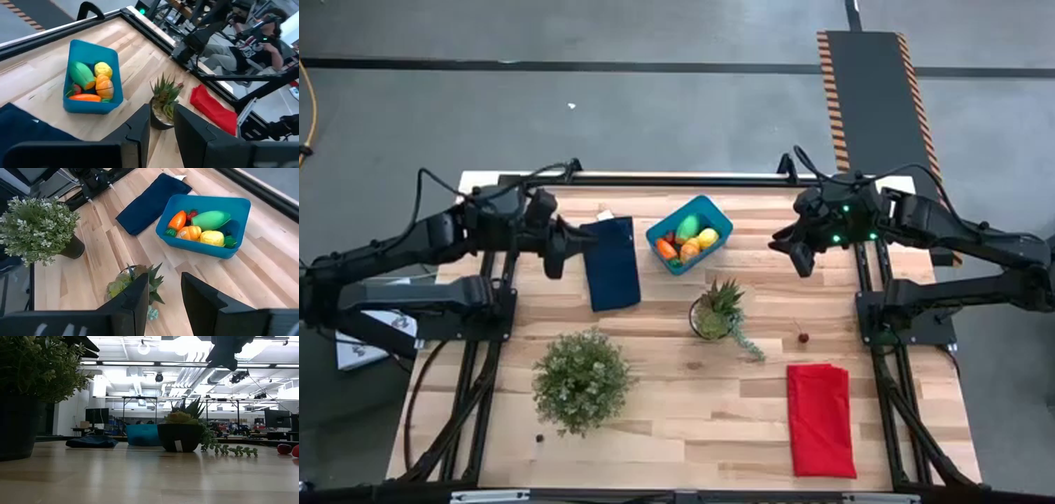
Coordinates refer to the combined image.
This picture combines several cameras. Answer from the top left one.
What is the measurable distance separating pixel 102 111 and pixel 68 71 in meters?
0.14

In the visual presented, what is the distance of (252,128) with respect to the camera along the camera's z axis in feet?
2.58

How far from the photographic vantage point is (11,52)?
13.43 inches

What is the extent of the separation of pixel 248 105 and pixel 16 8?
2212 mm

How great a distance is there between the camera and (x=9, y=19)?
1.43 metres

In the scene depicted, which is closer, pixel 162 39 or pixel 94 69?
pixel 94 69

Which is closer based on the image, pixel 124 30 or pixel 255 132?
pixel 124 30

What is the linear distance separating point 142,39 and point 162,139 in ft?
1.51

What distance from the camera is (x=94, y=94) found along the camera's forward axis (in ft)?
1.28

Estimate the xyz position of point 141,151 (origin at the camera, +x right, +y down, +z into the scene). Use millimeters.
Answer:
(-4, 27, 62)

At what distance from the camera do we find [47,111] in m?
0.32

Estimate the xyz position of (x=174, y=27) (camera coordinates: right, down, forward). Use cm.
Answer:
(45.2, -106.7, 279.4)

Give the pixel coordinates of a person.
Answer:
[255, 39]

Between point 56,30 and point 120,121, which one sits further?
point 56,30

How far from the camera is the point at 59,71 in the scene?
38.5 centimetres

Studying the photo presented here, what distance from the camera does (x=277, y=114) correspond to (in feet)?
10.71

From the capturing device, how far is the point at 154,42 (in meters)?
0.74

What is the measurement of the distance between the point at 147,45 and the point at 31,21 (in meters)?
1.55
